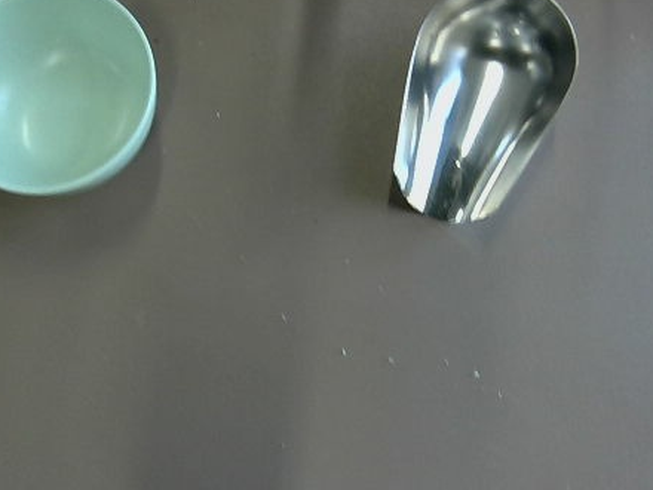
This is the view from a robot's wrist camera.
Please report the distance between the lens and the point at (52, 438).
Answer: 16.6 in.
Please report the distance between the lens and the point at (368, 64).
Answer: 18.3 in.
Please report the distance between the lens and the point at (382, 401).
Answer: 16.8 in.
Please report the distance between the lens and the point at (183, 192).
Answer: 17.8 in.
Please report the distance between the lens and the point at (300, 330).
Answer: 17.1 in.
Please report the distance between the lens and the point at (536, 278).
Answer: 17.3 in.
